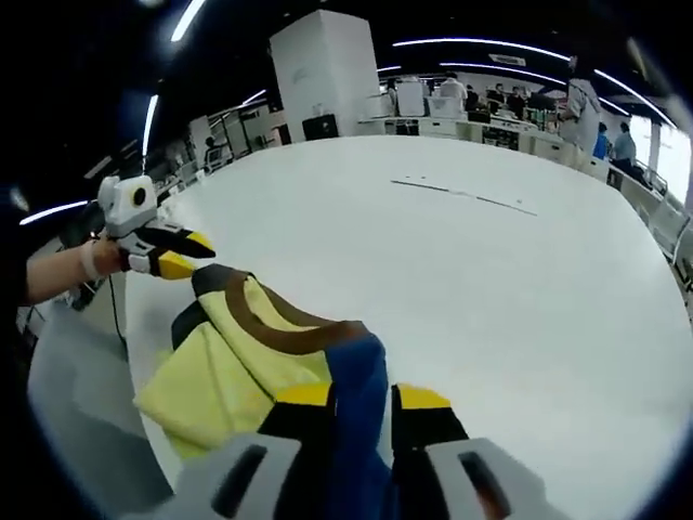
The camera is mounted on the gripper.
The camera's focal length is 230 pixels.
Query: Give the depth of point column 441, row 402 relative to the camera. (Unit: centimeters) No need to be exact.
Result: roughly 8 centimeters
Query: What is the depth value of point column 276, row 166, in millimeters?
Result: roughly 789 millimeters
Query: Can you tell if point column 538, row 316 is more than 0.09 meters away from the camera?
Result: yes
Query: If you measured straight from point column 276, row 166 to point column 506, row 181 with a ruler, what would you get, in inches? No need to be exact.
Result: roughly 31 inches
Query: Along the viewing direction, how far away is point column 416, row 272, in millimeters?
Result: roughly 234 millimeters
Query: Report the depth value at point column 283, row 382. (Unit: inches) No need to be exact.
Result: roughly 6 inches
